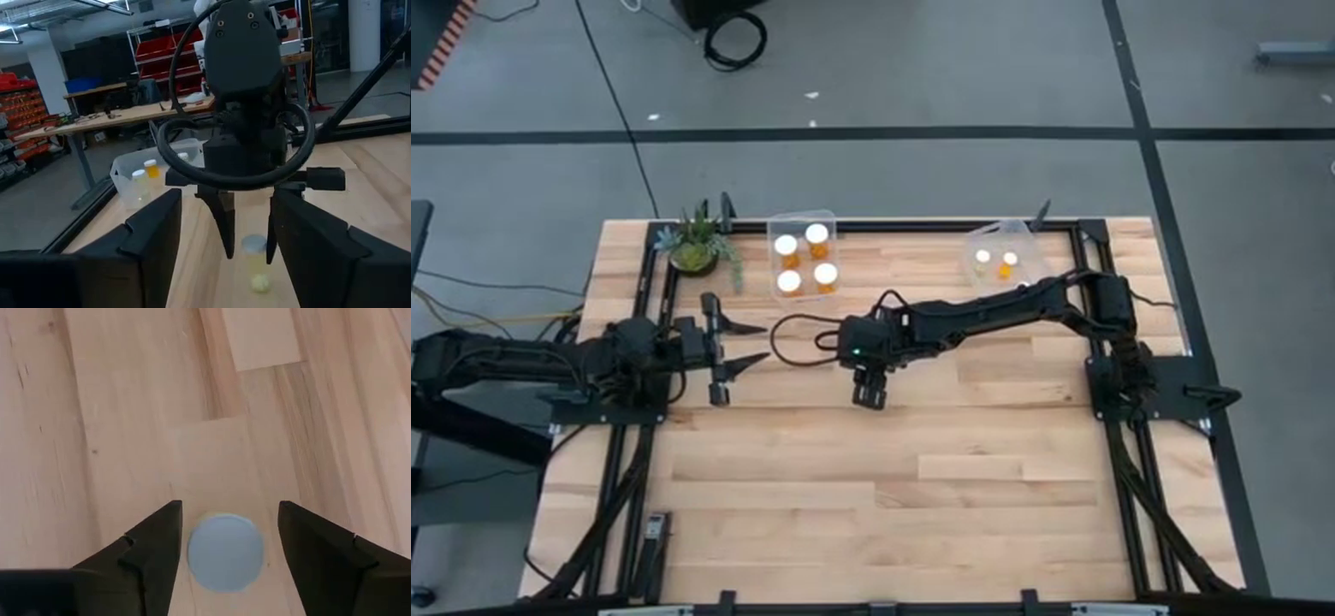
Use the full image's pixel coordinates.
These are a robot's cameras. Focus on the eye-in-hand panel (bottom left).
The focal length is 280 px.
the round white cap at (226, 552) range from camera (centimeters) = 9.3
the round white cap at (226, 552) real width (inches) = 1.0
